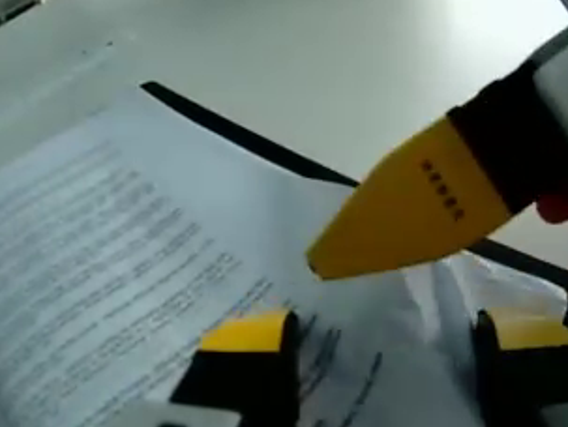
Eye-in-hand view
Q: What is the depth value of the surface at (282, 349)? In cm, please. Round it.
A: about 10 cm
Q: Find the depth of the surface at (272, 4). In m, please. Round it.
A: about 0.38 m
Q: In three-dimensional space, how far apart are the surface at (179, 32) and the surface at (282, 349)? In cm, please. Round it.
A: about 36 cm
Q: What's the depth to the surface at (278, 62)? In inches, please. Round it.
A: about 11 in
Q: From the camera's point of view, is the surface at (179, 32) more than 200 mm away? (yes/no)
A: yes
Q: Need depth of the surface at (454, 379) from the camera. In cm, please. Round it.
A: about 10 cm
